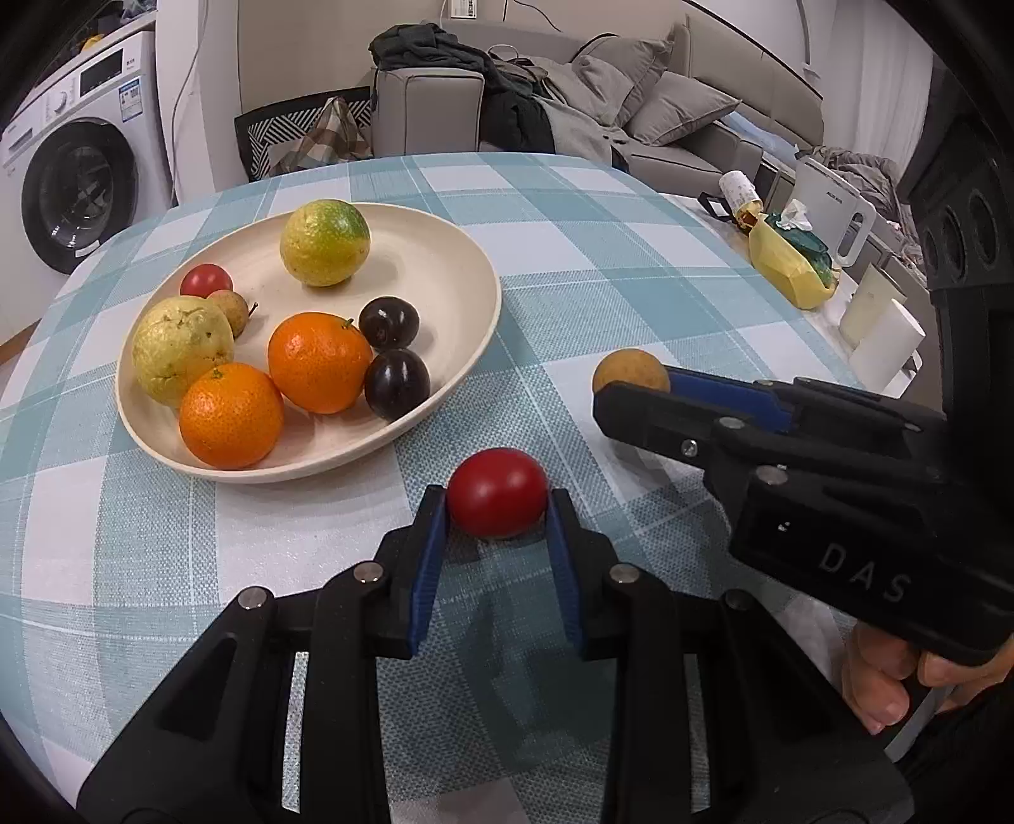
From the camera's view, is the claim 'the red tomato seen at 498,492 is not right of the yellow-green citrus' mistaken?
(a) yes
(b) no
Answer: a
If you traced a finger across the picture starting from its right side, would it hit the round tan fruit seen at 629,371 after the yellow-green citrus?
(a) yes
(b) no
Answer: b
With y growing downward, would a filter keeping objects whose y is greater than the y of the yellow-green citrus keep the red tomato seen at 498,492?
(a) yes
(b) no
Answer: a
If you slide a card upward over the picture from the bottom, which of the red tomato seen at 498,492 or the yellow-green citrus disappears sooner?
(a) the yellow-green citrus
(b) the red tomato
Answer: b
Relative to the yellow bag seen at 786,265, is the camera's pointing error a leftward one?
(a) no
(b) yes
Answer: b
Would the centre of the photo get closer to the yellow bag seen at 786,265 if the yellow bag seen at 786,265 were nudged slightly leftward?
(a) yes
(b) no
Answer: a
